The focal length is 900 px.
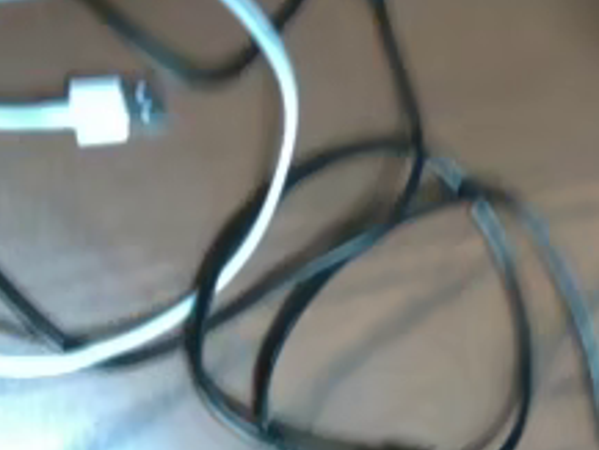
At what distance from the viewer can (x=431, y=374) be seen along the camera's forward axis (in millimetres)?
306

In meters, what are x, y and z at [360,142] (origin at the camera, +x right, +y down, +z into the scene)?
(0.020, -0.026, 0.289)

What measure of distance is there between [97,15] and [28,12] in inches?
0.70

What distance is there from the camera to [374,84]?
29.0 centimetres

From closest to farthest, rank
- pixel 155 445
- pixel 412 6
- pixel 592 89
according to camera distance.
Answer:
pixel 155 445 → pixel 412 6 → pixel 592 89

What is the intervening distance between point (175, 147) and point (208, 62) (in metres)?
0.027

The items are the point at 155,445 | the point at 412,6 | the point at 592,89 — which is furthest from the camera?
the point at 592,89

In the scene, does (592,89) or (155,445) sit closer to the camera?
(155,445)

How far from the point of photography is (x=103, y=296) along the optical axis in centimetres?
26.2

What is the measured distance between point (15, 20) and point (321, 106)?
9.0cm

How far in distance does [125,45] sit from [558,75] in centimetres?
15.1

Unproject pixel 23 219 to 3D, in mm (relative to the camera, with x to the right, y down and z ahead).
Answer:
(-74, -1, 253)

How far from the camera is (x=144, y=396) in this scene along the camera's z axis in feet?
0.881

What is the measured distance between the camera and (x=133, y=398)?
268mm

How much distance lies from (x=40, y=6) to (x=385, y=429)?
0.550ft

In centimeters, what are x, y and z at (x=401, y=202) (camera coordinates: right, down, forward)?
(3.4, -0.7, 29.3)

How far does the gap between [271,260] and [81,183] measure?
0.201 feet

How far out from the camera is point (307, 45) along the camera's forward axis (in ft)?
0.919

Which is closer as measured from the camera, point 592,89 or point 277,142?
point 277,142

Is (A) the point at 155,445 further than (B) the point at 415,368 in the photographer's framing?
No

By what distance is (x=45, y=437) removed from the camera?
10.18 inches

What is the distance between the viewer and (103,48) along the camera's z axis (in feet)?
0.846

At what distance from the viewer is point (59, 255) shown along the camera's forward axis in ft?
0.843
